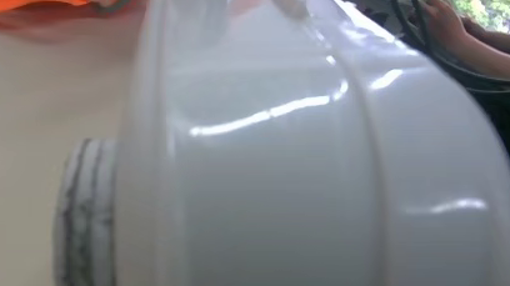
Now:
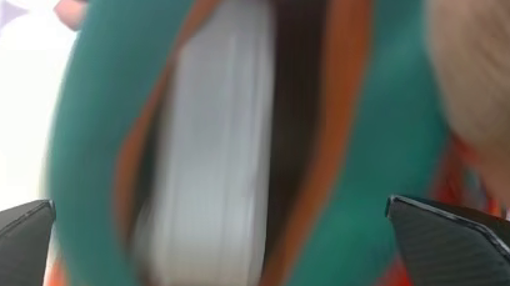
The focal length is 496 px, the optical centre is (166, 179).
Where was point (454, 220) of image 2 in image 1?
on the gripper
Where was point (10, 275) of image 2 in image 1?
on the gripper
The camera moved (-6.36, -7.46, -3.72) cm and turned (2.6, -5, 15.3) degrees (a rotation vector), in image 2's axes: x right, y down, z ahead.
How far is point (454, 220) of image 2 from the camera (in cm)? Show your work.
Match in image 1: it moves with the camera, so can't triangulate
Depth ≈ 8.1 cm
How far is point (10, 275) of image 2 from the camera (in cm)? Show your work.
Match in image 1: it moves with the camera, so can't triangulate
Depth ≈ 7.7 cm
